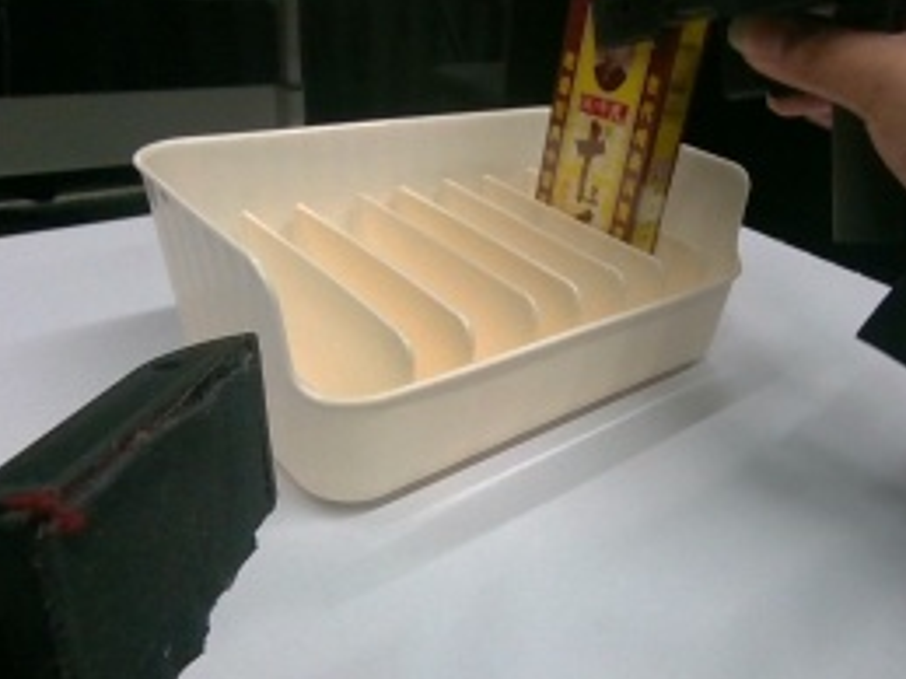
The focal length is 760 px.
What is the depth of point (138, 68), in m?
1.72
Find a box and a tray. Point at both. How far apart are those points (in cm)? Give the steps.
Box: at (624, 89), depth: about 32.1 cm
Tray: at (453, 316), depth: about 26.0 cm
Offset across the image: about 11.7 cm
Depth offset = 32.1 - 26.0 = 6.1 cm
Total distance = sqrt(offset across the image^2 + depth offset^2) = sqrt(11.7^2 + 6.1^2) = 13.2 cm
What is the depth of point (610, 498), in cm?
28.1
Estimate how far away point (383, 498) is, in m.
0.27
